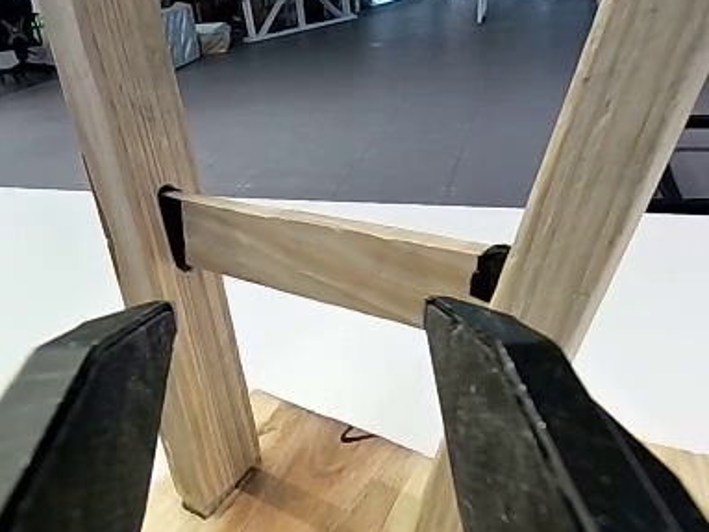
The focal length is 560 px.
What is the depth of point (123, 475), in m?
0.08
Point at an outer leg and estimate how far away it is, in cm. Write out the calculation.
Location: (665, 15)
Endpoints: (589, 39), (700, 86)
Size in the image = √((700 - 589)² + (86 - 39)²) = 121 px
True size ≈ 1.9 cm
Depth = focal length × true size / size in the image = 560 × 1.9 / 121 = 8.8 cm
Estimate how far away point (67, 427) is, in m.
0.06
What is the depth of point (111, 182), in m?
0.17
